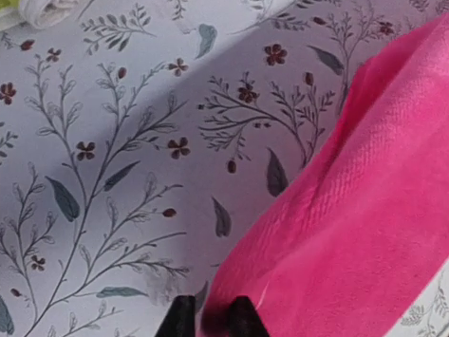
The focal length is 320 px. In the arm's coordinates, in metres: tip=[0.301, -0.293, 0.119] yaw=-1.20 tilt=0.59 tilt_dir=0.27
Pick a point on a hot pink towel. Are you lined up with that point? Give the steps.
Hot pink towel: at (330, 267)
Spot straight below the gripper: (200, 249)
Gap right in the image ≈ 0.082 m
Gap up in the image ≈ -0.013 m
Image right, in the arm's axes = (cos(yaw), sin(yaw)) = (cos(-1.20), sin(-1.20)) = (0.362, -0.932)
Image up, in the arm's axes = (-sin(yaw), cos(yaw)) = (0.932, 0.362)
Move = gap right × image right + gap up × image up = 0.082 × (0.362, -0.932) + (-0.013) × (0.932, 0.362) = (0.018, -0.081) m
Goal = tip + move = (0.301, -0.293) + (0.018, -0.081) = (0.319, -0.374) m
Length of the move = √(0.018² + (-0.081)²) = 0.083 m
Lined up (within 0.02 m)? 0.083 ≥ 0.02, so no
